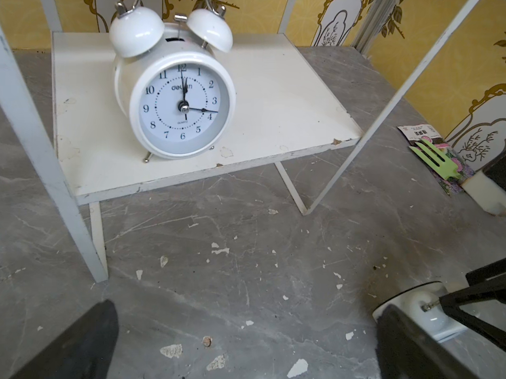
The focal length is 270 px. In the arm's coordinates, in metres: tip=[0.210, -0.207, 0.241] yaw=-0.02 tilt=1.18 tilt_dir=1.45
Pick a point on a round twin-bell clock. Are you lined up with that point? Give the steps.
Round twin-bell clock: pixel (174, 89)
Where the gripper would land, going straight down: (185, 377)
Gap right in the image ≈ -0.042 m
Gap up in the image ≈ 0.130 m
Image right, in the arm's axes = (cos(yaw), sin(yaw)) = (cos(-0.02), sin(-0.02)) = (1.000, -0.020)
Image up, in the arm's axes = (-sin(yaw), cos(yaw)) = (0.020, 1.000)
Move = gap right × image right + gap up × image up = -0.042 × (1.000, -0.020) + 0.130 × (0.020, 1.000) = (-0.039, 0.131) m
Target = tip + move = (0.210, -0.207) + (-0.039, 0.131) = (0.171, -0.076) m
Distance to move = √((-0.039)² + 0.131²) = 0.137 m
Lined up (within 0.02 m)? 0.137 ≥ 0.02, so no
